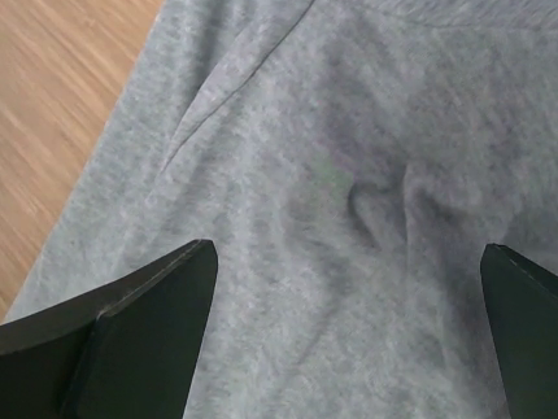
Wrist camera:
* **TCP lateral offset to the long heather-grey cotton tee:** right: 1.6 centimetres
* **tool tip to the long heather-grey cotton tee along axis:** 6.0 centimetres
